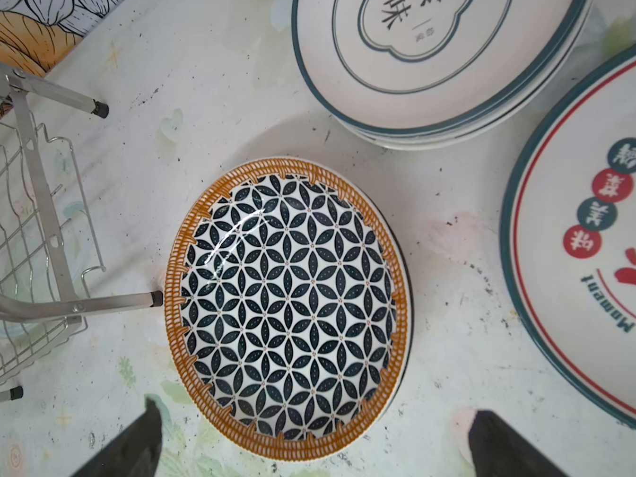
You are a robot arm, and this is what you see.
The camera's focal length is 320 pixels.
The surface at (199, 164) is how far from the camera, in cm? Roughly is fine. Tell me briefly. The z-distance from the camera to the surface at (199, 164) is 33 cm.
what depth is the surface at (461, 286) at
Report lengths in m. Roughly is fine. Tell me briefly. The surface at (461, 286) lies at roughly 0.22 m from the camera.
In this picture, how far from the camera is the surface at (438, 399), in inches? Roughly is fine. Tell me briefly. The surface at (438, 399) has a depth from the camera of 9 in.
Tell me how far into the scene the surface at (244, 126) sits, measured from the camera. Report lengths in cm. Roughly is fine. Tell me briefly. Looking through the camera, the surface at (244, 126) is about 30 cm away.
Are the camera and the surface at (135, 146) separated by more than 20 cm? yep
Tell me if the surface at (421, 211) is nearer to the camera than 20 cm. nope
